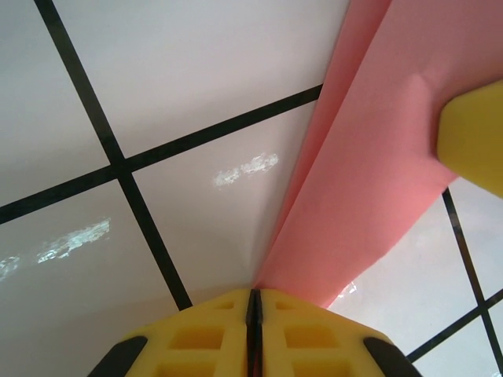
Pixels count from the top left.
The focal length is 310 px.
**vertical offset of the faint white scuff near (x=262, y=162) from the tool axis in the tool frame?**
1.5 in up

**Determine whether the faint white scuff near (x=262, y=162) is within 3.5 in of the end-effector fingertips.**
yes

